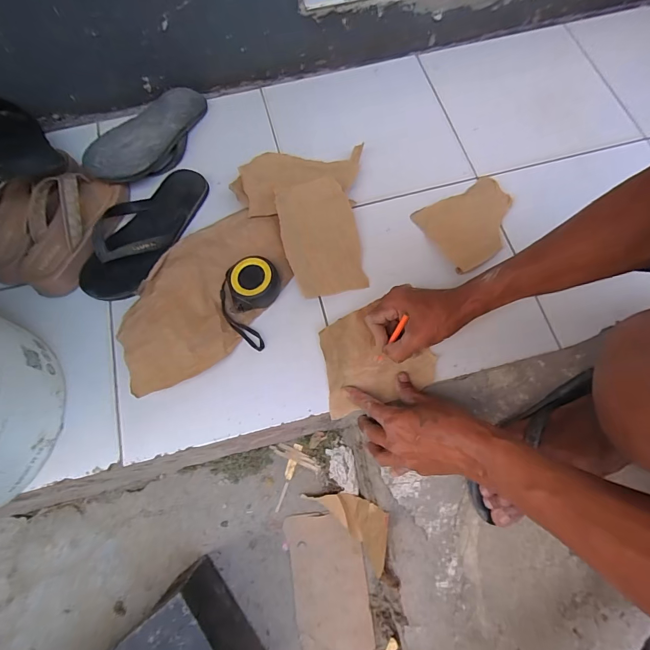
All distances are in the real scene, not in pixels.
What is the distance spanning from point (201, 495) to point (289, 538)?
16.5cm

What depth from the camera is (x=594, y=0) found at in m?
0.708

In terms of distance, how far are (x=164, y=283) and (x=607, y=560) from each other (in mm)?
548

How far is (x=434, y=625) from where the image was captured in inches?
20.04

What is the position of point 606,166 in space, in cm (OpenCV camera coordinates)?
(46.1, -25.9, 61.7)

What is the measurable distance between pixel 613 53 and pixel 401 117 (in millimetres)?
424

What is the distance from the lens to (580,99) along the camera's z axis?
67.8 cm

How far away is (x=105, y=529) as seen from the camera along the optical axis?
62.4 centimetres

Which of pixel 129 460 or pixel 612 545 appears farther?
pixel 129 460

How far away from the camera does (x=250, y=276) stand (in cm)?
52.2

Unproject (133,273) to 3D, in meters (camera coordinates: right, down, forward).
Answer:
(-0.281, -0.076, 0.551)

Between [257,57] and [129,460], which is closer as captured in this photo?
[129,460]

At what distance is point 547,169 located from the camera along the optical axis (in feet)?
2.033

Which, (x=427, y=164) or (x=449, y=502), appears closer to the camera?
(x=449, y=502)

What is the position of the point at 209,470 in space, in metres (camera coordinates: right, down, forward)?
(-0.197, 0.247, 0.641)

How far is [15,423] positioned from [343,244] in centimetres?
46.7

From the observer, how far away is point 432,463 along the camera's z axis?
1.371 ft

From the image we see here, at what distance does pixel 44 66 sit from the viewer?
22.85 inches

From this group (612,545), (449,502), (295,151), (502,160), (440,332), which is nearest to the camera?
(612,545)

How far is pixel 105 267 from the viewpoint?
55.0 cm

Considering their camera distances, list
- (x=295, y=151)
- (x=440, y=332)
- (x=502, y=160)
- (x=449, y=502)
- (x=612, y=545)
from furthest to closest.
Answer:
(x=295, y=151) > (x=502, y=160) > (x=449, y=502) > (x=440, y=332) > (x=612, y=545)

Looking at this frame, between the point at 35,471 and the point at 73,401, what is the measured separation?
0.092m

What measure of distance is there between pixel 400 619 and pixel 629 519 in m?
0.404
